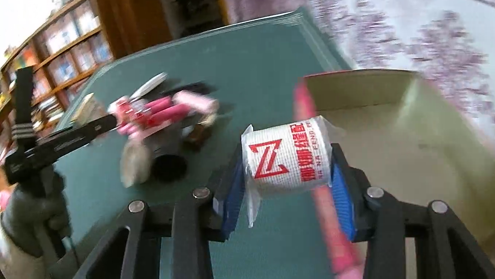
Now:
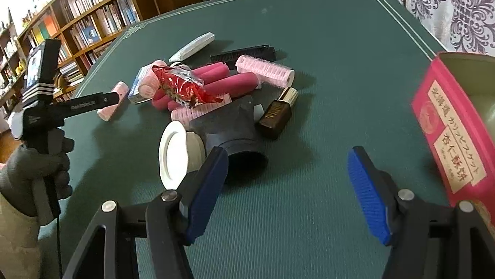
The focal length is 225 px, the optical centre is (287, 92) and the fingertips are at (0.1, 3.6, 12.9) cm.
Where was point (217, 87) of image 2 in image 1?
[159, 116]
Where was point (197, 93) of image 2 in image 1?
[146, 121]
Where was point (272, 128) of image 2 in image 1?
[194, 143]
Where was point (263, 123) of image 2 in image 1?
[187, 140]
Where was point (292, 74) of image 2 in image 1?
[215, 103]
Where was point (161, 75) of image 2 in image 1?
[124, 109]
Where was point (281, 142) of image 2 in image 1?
[203, 154]
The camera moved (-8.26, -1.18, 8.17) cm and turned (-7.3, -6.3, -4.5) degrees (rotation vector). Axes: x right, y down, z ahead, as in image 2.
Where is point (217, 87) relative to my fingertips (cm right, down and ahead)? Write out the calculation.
In image 1: (159, 116)
Lens distortion: too large to triangulate
Depth ≈ 24.4 cm
Right of the camera ≈ -7.9 cm
Down from the camera ≈ -0.5 cm
Offset = (right, down, depth) − fingertips = (-7.9, -0.5, 24.4) − (0.1, 3.6, 12.9) = (-8.0, -4.1, 11.5) cm
Would closing now pinch that exact spot? no
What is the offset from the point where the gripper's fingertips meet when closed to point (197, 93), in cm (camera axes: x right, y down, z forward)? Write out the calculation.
In image 1: (146, 121)
Lens distortion: too large to triangulate
Depth ≈ 20.9 cm
Right of the camera ≈ -8.9 cm
Down from the camera ≈ 0.1 cm
Offset = (right, down, depth) − fingertips = (-8.9, 0.1, 20.9) − (0.1, 3.6, 12.9) = (-9.0, -3.5, 8.0) cm
Would closing now pinch that exact spot? no
